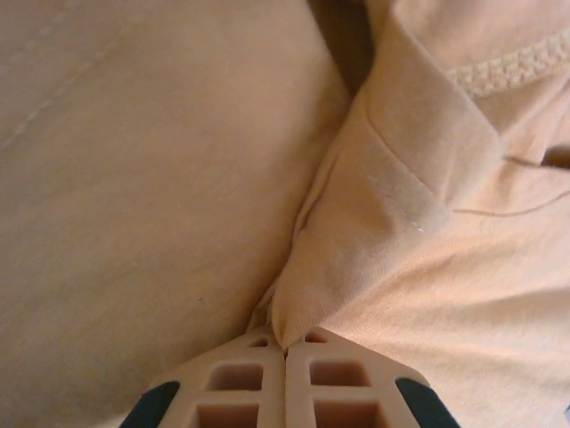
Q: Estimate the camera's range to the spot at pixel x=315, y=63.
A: It's 83 millimeters away.
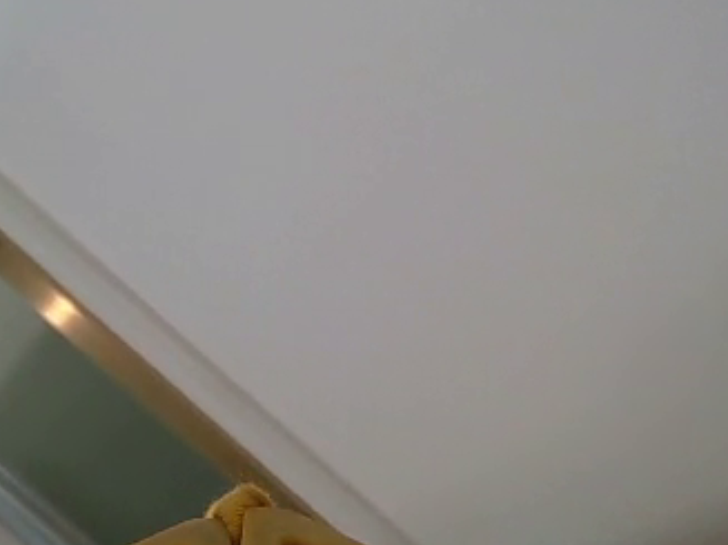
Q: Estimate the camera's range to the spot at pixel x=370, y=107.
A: It's 683 millimeters away.
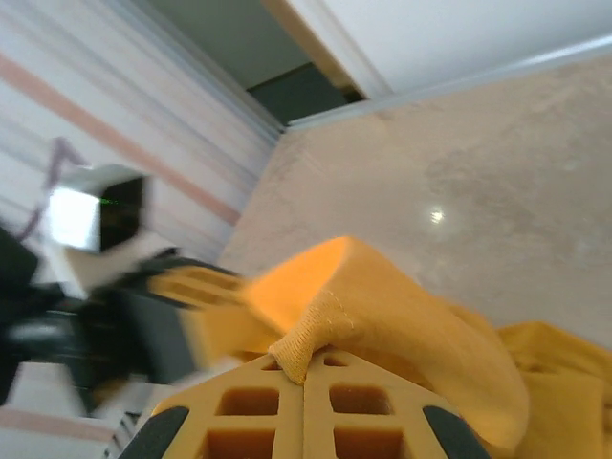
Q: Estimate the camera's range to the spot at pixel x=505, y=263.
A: It's 395 millimeters away.
